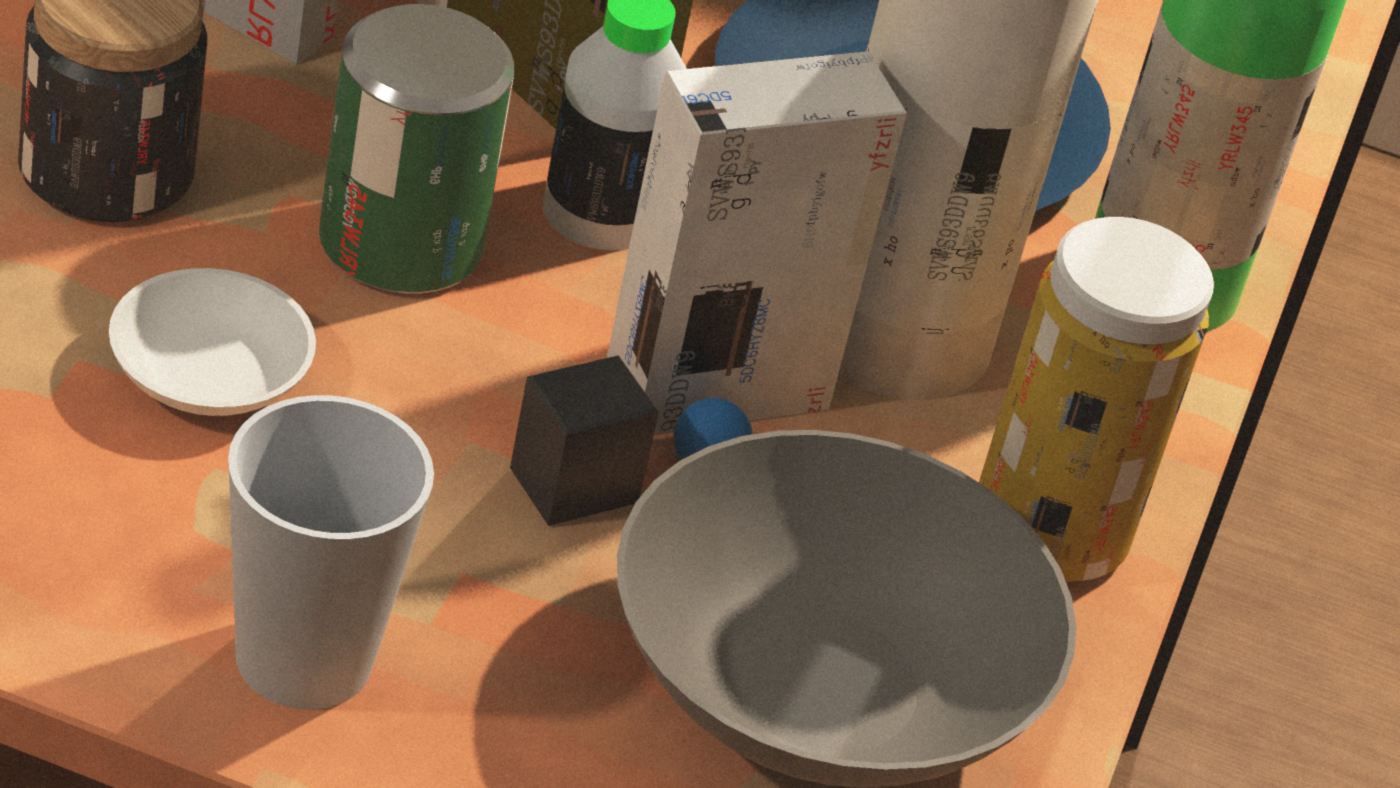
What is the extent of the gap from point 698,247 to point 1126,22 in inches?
17.18

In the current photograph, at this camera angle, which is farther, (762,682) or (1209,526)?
(1209,526)

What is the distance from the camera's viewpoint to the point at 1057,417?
149.8 cm

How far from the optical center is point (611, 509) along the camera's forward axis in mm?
1545

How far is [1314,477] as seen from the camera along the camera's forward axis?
264.5 centimetres

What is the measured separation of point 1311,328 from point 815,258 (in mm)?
1291

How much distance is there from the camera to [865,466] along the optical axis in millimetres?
1526

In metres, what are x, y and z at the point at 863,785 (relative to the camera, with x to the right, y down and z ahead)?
(0.063, 0.150, 1.411)

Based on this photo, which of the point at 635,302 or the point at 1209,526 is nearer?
the point at 635,302

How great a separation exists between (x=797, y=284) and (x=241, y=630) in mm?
288

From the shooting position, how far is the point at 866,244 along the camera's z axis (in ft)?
5.086

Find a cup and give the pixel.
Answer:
[308, 577]

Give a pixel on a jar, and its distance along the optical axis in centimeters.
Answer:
(1099, 388), 148.0 centimeters

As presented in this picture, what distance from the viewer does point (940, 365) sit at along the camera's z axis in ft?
5.313

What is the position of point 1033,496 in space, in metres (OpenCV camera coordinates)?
(0.138, 0.043, 1.528)

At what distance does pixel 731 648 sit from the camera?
1.494 m

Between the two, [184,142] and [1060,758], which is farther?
[184,142]

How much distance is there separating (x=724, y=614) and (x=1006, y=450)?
0.452 feet

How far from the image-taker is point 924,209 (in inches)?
61.34
